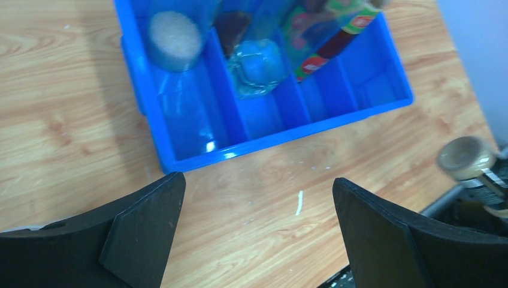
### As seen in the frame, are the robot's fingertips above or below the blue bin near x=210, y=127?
below

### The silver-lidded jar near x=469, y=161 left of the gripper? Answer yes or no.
no

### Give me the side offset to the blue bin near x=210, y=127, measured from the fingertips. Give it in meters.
left by 0.061 m

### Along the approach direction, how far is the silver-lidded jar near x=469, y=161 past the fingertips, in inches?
1.8 in

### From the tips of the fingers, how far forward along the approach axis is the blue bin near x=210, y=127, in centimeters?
14.1 cm

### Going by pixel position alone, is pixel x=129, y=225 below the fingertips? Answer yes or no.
yes

